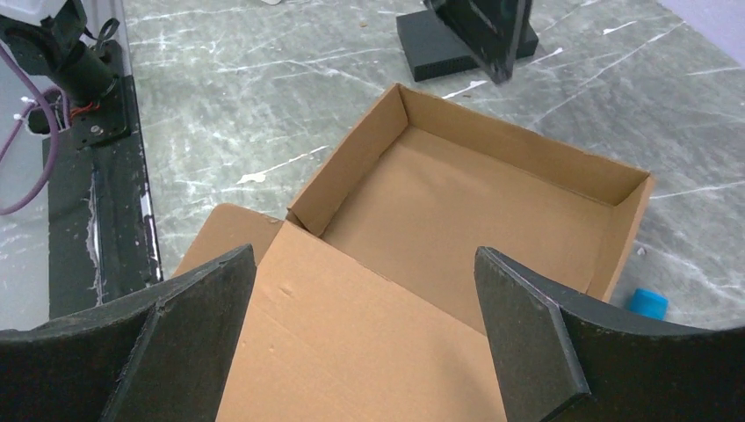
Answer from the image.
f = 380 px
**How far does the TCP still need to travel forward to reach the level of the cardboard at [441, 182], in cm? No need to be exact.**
Still 21 cm.

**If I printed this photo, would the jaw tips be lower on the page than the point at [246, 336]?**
No.

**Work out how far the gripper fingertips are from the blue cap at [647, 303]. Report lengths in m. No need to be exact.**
Something like 0.30 m.

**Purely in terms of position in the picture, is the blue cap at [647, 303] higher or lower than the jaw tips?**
The blue cap at [647, 303] is lower in the picture.

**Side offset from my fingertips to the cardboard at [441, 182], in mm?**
Probably 73 mm to the right.

